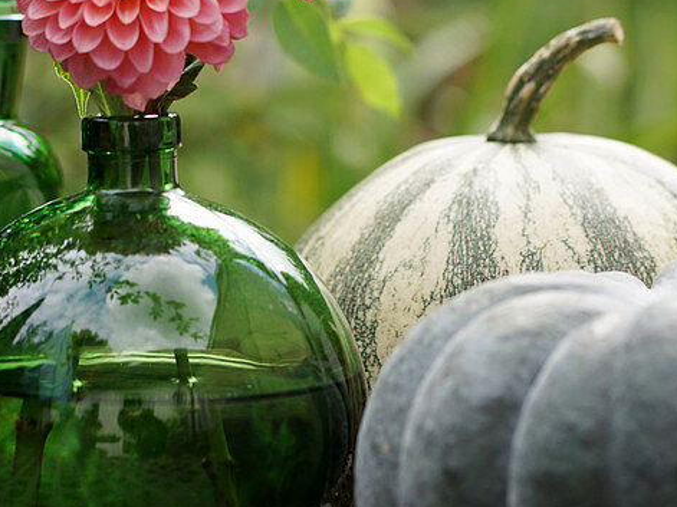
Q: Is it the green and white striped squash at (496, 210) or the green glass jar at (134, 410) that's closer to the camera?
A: The green glass jar.
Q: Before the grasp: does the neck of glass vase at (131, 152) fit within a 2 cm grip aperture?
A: No.
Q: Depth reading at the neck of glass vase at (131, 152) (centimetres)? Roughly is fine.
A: 86 cm.
